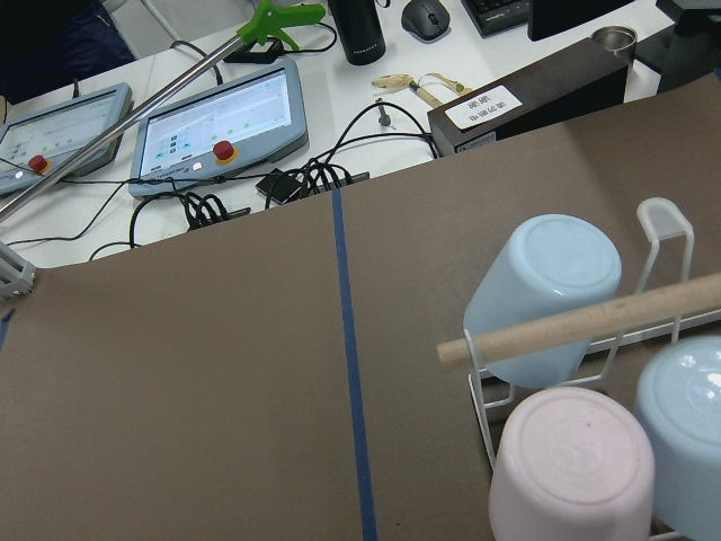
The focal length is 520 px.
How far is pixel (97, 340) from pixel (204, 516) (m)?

0.237 meters.

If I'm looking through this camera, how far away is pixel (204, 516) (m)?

0.400 meters.

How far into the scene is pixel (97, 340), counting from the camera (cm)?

53.9 centimeters.

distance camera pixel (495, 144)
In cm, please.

54.5 centimeters.

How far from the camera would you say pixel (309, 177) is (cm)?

66.6 centimeters.

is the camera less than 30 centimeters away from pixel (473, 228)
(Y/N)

N.

